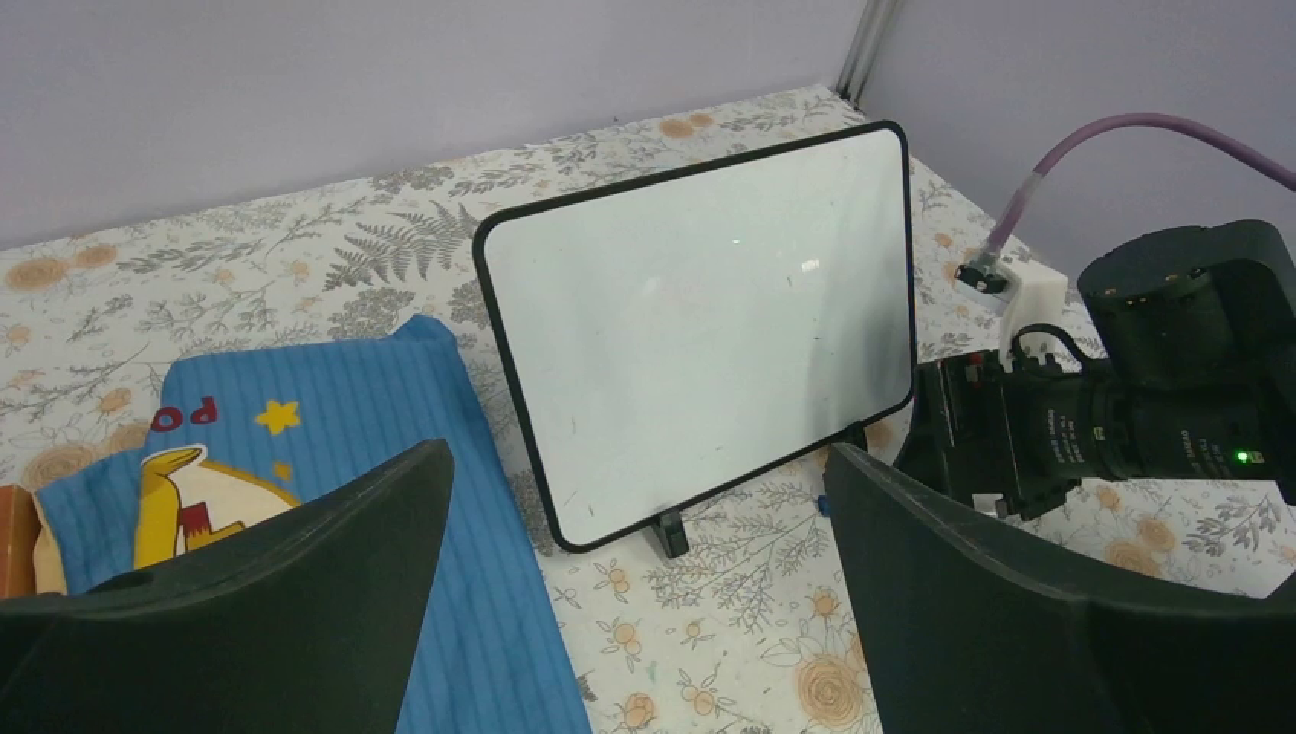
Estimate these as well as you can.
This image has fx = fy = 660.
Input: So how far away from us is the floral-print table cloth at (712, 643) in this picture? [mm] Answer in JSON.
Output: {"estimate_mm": 403}
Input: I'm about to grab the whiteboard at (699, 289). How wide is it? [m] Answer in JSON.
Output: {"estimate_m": 0.203}
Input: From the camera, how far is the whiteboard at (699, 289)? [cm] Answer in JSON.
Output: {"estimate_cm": 39.2}
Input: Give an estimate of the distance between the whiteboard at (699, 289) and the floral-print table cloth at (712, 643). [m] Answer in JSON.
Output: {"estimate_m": 0.216}
